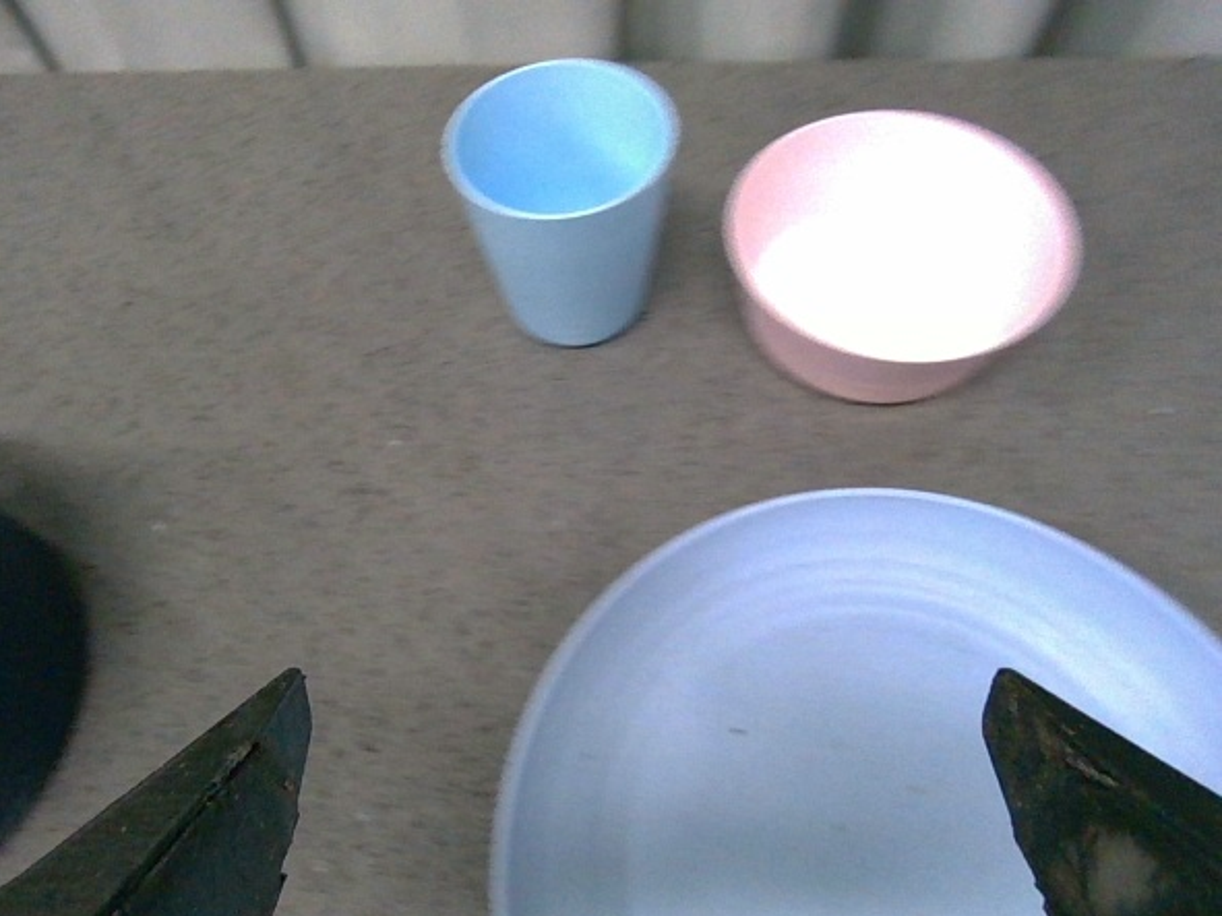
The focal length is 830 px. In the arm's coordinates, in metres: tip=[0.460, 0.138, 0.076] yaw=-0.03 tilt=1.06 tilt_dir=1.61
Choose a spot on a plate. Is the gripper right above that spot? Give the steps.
Plate: pixel (751, 801)
Going straight down, the gripper lands at: (656, 865)
Offset right in the image: about 0.029 m
Offset up in the image: about 0.018 m
Image right, in the arm's axes = (cos(yaw), sin(yaw)) = (cos(-0.03), sin(-0.03)) = (1.000, -0.030)
Image up, in the arm's axes = (-sin(yaw), cos(yaw)) = (0.030, 1.000)
Move = offset right * image right + offset up * image up = 0.029 * (1.000, -0.030) + 0.018 * (0.030, 1.000) = (0.030, 0.017) m
Goal = tip + move = (0.460, 0.138) + (0.030, 0.017) = (0.490, 0.155) m
Distance to move = sqrt(0.030^2 + 0.017^2) = 0.034 m
Lined up (within 0.02 m)? 0.034 >= 0.02, so no
